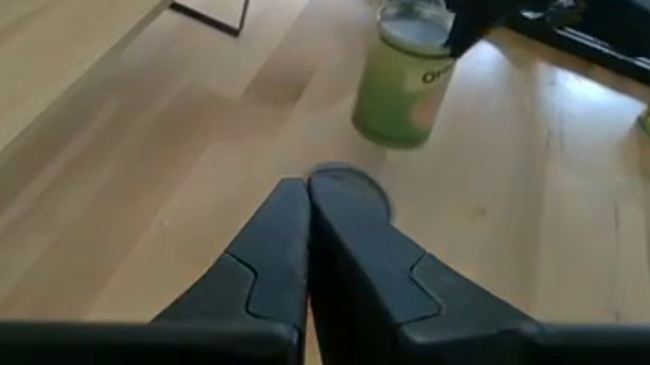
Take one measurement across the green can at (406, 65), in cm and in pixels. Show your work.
Physical size ≈ 6.6 cm
Opposite edges: (368, 56), (450, 77)
Apparent size = sqrt((450 - 368)^2 + (77 - 56)^2) = 85 px
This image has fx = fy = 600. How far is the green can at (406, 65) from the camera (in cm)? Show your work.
Depth = focal length * physical size / apparent size = 600 * 6.6 / 85 = 46.6 cm
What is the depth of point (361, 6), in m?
0.696
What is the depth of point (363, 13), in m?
0.688
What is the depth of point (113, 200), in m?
0.445
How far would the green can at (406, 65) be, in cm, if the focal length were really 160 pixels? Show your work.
Depth = focal length * physical size / apparent size = 160 * 6.6 / 85 = 12.4 cm
